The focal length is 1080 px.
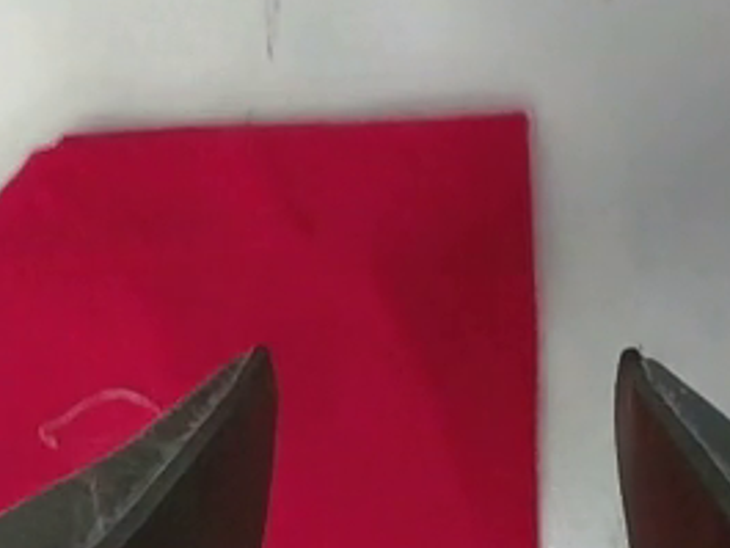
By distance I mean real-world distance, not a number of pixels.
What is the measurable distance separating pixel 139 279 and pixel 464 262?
59mm

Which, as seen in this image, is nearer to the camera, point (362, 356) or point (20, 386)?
point (362, 356)

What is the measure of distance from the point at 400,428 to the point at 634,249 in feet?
0.159

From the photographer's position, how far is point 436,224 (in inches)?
6.77

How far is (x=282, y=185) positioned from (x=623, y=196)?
57 millimetres

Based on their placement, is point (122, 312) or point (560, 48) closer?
point (560, 48)

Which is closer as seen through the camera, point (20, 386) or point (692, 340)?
point (692, 340)

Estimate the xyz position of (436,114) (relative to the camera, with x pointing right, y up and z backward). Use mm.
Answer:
(12, 26, -172)

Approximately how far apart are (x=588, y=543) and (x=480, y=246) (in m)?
0.051

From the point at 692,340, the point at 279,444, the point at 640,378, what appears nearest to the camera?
the point at 640,378

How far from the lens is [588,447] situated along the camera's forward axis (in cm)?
16.9

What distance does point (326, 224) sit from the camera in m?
0.179

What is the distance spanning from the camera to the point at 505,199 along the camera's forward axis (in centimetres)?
16.8

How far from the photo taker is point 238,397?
0.129 m

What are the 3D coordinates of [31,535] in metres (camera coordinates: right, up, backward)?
(-0.027, -0.021, -0.091)

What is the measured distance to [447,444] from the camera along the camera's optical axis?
176 mm

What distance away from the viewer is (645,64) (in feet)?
0.519

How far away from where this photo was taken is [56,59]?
0.198m

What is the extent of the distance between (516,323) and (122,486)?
8.4 centimetres

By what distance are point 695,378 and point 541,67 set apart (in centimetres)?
5.3

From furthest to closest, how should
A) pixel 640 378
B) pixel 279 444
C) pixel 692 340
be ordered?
1. pixel 279 444
2. pixel 692 340
3. pixel 640 378

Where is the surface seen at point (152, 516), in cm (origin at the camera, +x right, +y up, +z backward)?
(-1.8, -2.1, -9.4)

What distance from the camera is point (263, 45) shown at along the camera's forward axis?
0.182m
